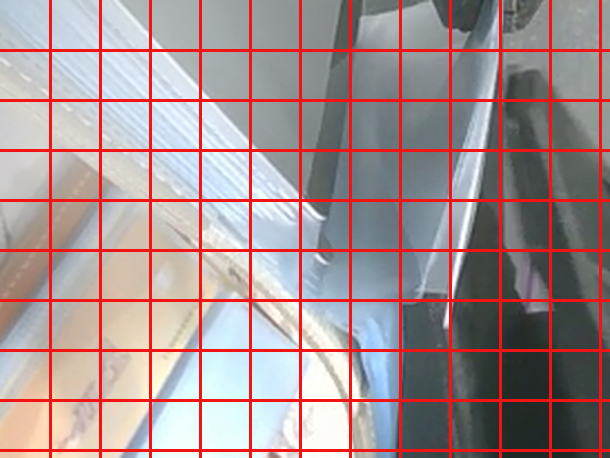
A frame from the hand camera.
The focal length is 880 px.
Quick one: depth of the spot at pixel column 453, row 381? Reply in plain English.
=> The camera is 0.162 meters from the spot at pixel column 453, row 381.
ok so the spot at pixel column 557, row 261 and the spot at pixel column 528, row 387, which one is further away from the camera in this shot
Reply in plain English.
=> The spot at pixel column 528, row 387 is further.
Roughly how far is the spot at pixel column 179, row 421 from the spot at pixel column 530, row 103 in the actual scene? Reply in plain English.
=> Straight line: 0.205 meters.
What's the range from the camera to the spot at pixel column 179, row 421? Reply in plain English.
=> About 0.316 meters.
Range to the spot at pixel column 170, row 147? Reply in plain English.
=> I'd estimate 0.129 meters.
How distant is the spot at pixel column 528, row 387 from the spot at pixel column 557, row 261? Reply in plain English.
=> 0.041 meters or so.
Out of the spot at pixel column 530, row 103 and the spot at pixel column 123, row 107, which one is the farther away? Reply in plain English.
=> The spot at pixel column 530, row 103 is deeper.
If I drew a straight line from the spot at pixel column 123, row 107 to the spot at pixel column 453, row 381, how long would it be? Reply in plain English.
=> Straight line: 0.078 meters.
